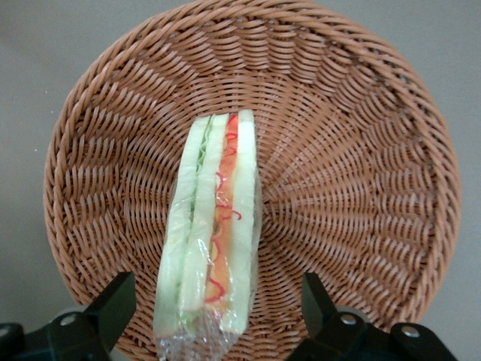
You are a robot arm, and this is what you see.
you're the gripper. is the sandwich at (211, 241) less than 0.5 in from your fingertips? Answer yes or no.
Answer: no
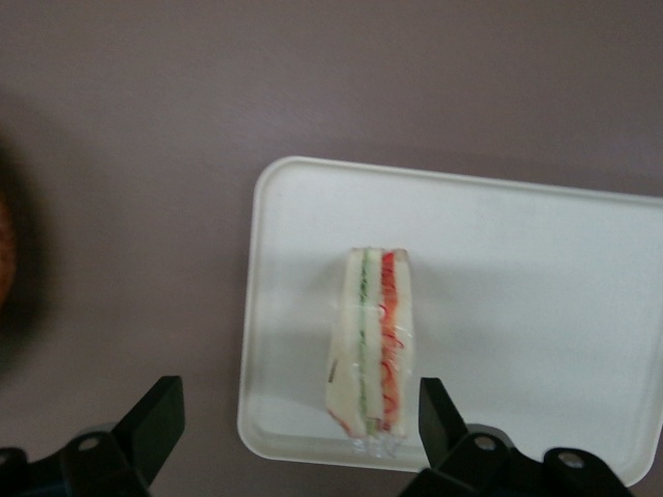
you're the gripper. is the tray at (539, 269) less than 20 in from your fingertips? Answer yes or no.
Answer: yes
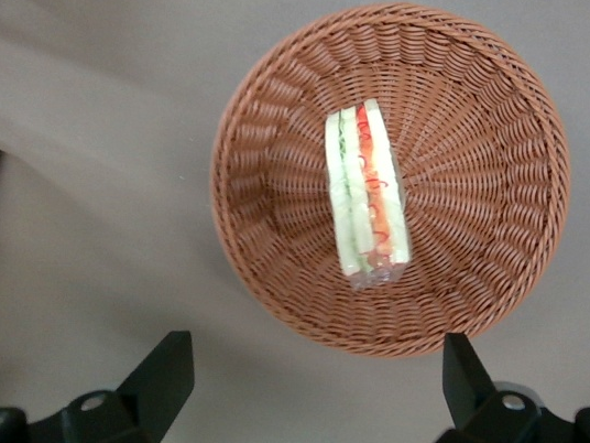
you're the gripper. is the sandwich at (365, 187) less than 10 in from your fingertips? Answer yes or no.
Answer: yes
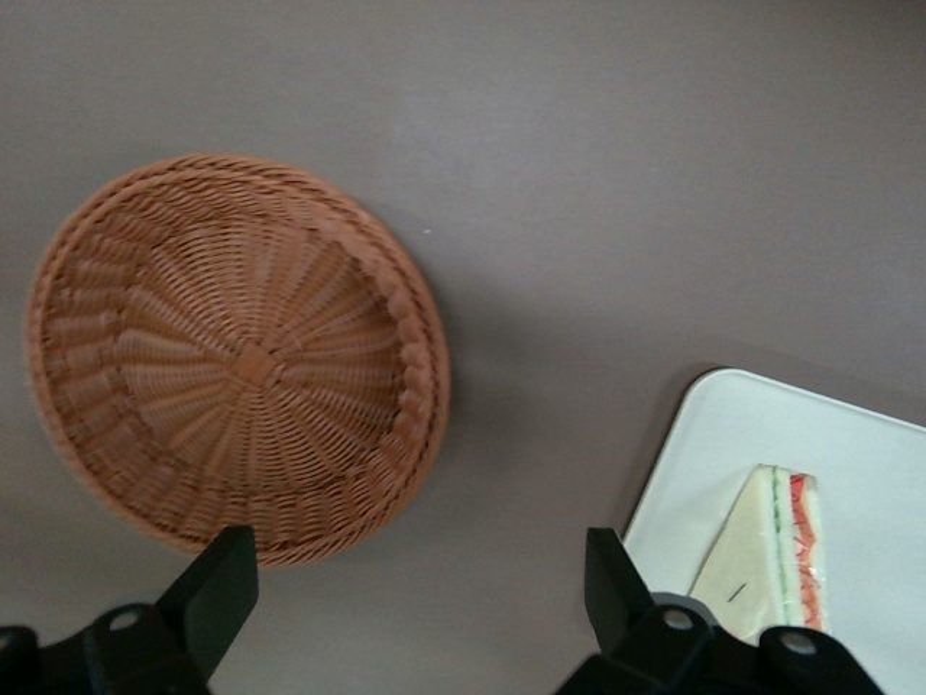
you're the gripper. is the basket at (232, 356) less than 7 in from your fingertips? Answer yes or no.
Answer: no
